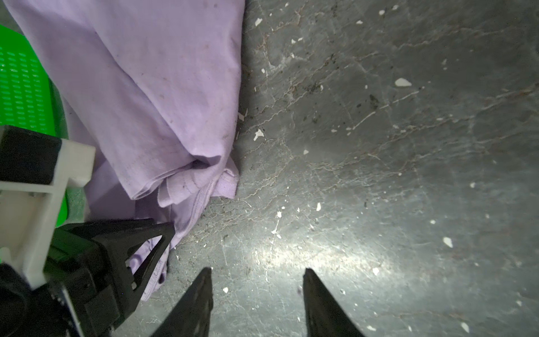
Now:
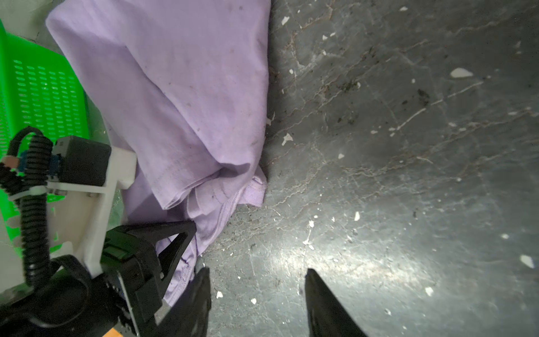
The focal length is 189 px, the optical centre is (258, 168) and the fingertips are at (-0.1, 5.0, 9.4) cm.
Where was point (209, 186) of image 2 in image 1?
[181, 177]
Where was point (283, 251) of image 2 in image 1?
[253, 241]
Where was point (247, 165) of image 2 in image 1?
[218, 157]
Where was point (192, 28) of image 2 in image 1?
[167, 20]
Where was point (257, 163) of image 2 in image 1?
[227, 155]
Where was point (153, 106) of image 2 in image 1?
[125, 95]
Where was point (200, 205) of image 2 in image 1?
[170, 195]
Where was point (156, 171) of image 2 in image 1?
[125, 161]
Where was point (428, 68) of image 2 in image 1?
[378, 77]
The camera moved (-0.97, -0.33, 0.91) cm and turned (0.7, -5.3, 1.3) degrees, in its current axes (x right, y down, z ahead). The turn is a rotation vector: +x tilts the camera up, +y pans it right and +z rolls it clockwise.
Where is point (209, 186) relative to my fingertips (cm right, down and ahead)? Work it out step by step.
In image 1: (181, 177)
Lens distortion: small
Corrected for the turn = (181, 177) rotated by (-0.7, 5.3, -1.3) degrees = (201, 180)
Parallax in x = 201 - 209 = -8 px, too small to triangulate
Depth ≈ 16.5 cm
Right of the camera ≈ -4.2 cm
Down from the camera ≈ 1.4 cm
From the fingertips = (right, down, depth) - fingertips = (-4.2, 1.4, 16.5) - (-0.1, 5.0, 9.4) = (-4.1, -3.6, 7.1) cm
Between the fingers? no
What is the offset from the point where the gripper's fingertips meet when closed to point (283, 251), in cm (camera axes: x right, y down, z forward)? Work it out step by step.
In image 1: (253, 241)
Lens distortion: small
Corrected for the turn = (253, 241) rotated by (-0.7, 5.3, -1.3) degrees = (272, 244)
Parallax in x = 272 - 283 = -11 px
Pixels from centre = 272 - 258 = 14 px
Depth = (focal length · move right - pixels from centre · move ahead) / parallax = (189 · (-0.97) - 14 · 0.91) / (-11) = (-183.33 - 12.74) / (-11) = -196.07 / (-11) = 17.8 cm
Right of the camera ≈ 2.4 cm
Down from the camera ≈ 7.3 cm
From the fingertips = (right, down, depth) - fingertips = (2.4, 7.3, 17.8) - (-0.1, 5.0, 9.4) = (2.5, 2.3, 8.4) cm
Between the fingers? no
